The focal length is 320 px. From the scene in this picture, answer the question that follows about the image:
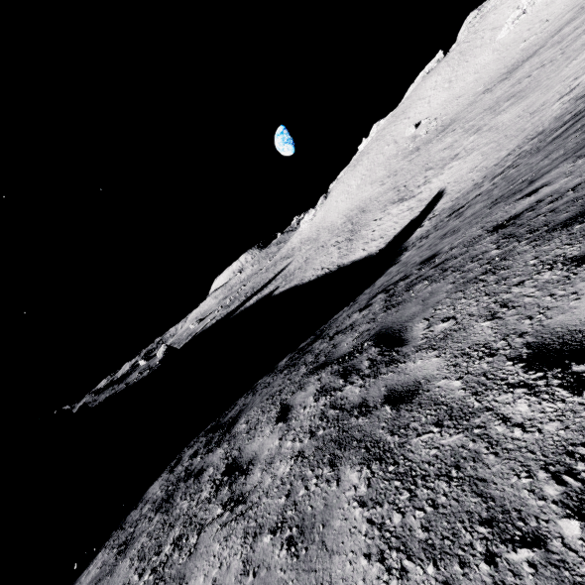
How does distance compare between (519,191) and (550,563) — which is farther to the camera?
(519,191)

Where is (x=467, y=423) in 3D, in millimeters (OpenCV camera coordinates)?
(1174, 879, 2170)

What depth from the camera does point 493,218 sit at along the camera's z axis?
628 cm

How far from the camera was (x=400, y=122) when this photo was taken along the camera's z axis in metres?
68.9

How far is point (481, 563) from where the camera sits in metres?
1.44

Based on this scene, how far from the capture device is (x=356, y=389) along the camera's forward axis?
376 cm

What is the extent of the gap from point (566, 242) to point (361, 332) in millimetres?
3283

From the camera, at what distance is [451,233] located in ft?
31.0

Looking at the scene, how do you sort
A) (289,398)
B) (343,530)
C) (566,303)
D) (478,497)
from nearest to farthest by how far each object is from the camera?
(478,497), (343,530), (566,303), (289,398)

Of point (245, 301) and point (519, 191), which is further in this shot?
point (245, 301)

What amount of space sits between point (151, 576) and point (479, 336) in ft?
13.8

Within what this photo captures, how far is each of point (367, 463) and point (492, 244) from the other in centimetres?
392

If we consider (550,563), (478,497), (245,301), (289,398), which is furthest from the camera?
(245,301)

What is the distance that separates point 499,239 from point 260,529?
4838mm

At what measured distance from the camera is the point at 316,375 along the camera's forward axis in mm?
5279

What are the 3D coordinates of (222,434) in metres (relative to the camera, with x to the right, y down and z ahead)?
(-1.45, 2.94, 6.58)

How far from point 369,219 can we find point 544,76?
73.6ft

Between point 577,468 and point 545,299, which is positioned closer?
point 577,468

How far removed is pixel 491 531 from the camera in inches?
59.8

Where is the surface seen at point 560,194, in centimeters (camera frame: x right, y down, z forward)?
(379, -138, 455)

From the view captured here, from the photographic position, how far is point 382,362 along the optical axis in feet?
12.7

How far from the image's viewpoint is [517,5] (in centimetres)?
5092

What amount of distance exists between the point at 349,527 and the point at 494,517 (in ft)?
3.02
